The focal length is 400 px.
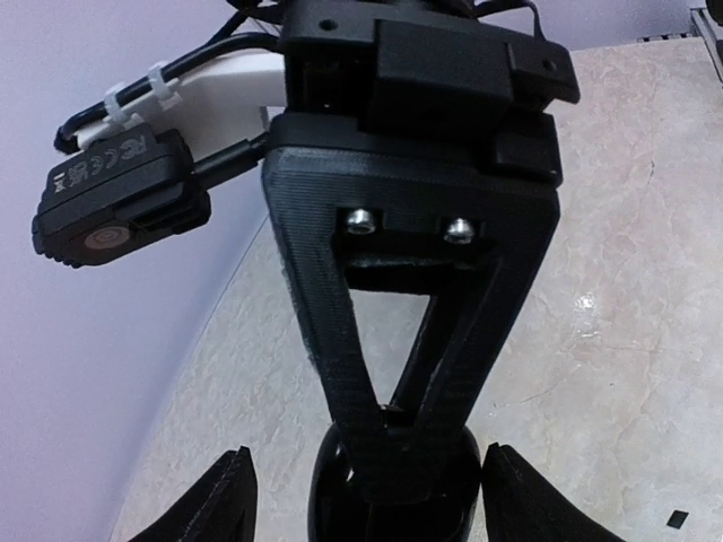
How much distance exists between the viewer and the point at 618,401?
8.79 inches

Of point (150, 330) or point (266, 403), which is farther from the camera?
point (150, 330)

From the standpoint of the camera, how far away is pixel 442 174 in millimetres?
79

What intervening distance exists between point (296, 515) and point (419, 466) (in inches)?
12.35

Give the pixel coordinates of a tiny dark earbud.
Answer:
(677, 519)

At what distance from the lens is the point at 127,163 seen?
8.9cm

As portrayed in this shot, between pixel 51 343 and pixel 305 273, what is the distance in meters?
0.619

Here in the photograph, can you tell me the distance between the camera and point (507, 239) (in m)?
0.081

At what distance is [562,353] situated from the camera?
0.269m

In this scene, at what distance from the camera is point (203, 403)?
51.1 cm

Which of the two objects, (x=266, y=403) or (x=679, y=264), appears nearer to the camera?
(x=679, y=264)

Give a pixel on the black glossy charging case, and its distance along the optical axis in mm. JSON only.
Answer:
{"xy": [339, 497], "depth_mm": 89}

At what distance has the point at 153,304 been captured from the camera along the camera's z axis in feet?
1.963

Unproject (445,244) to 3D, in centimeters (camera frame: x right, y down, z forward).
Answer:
(1.8, -0.6, 8.5)

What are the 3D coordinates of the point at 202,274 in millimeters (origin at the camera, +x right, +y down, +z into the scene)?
(-280, 5, 663)

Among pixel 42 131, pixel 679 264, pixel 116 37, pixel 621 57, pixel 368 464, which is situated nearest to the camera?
pixel 368 464

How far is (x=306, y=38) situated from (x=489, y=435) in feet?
0.927

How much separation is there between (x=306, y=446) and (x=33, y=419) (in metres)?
0.467

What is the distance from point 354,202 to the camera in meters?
0.078
